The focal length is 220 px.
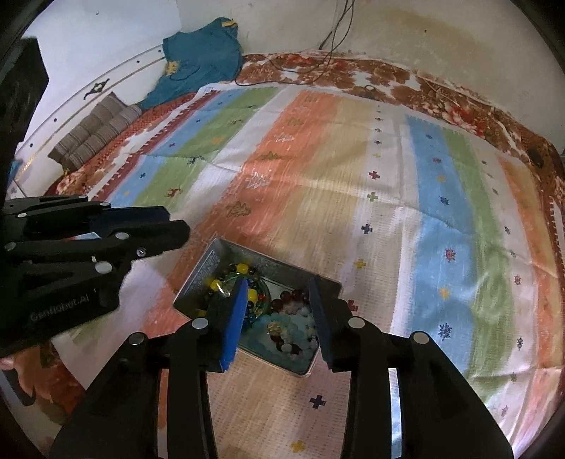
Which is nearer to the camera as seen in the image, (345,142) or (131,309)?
(131,309)

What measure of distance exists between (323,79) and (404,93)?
0.286m

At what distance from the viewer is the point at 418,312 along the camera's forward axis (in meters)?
0.213

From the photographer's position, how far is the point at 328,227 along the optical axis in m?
0.295

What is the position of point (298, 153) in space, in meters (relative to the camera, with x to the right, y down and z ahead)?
(0.031, -0.144, 0.388)

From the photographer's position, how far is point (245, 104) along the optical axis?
530mm

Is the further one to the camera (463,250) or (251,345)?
(463,250)

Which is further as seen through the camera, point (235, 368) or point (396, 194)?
point (396, 194)

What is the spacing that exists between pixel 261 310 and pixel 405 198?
275 millimetres

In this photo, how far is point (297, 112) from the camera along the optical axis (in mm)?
475

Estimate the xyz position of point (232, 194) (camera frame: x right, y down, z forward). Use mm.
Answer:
(-80, -60, 343)

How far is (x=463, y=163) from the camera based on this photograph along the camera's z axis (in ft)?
1.197

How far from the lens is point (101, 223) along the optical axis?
0.094 m

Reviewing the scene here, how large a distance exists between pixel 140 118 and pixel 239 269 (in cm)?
75.2

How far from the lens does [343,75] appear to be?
0.614 metres

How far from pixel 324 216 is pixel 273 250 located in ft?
0.292

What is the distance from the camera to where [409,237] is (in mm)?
270

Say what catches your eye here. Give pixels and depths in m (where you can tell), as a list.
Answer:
- shallow metal tray (208, 263): 0.221 m
- folded striped textile (93, 128)
